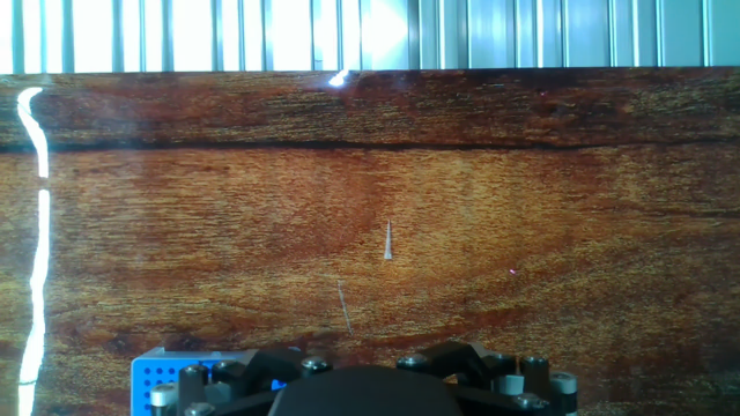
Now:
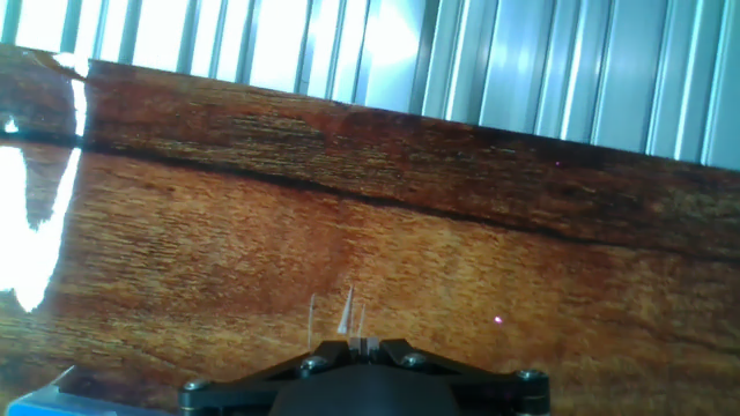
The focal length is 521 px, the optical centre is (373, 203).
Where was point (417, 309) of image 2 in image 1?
[446, 228]
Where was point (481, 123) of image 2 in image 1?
[471, 67]
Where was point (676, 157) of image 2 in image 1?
[636, 64]
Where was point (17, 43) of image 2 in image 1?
[76, 70]
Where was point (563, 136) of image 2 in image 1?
[540, 66]
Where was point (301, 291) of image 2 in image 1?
[348, 232]
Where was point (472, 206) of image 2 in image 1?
[475, 136]
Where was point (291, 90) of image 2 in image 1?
[309, 69]
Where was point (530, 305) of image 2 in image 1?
[537, 208]
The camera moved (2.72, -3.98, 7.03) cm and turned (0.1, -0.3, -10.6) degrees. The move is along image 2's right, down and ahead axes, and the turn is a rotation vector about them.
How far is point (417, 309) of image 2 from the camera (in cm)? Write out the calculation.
Same point in image 1: (446, 228)
Lens distortion: small
With the camera's turn undone = (446, 228) rotated by (-0.1, 0.3, 10.6) degrees = (443, 242)
Shift in y = 242 - 309 = -67 px
Pixels from centre = 242 - 203 = 39 px
Depth = (focal length * move down - pixels from centre * move ahead) / shift = (521 * (-3.98) - 39 * 7.03) / (-67) = (-2073.58 - 274.17) / (-67) = -2347.75 / (-67) = 35.0 cm
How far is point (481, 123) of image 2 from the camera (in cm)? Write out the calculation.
Same point in image 1: (471, 67)
Lens distortion: small
With the camera's turn undone = (471, 67) rotated by (-0.1, 0.3, 10.6) degrees = (497, 88)
Shift in y = 88 - 123 = -35 px
Pixels from centre = 88 - 203 = -115 px
Depth = (focal length * move down - pixels from centre * move ahead) / shift = (521 * (-3.98) - (-115) * 7.03) / (-35) = (-2073.58 - (-808.45)) / (-35) = -1265.13 / (-35) = 36.1 cm
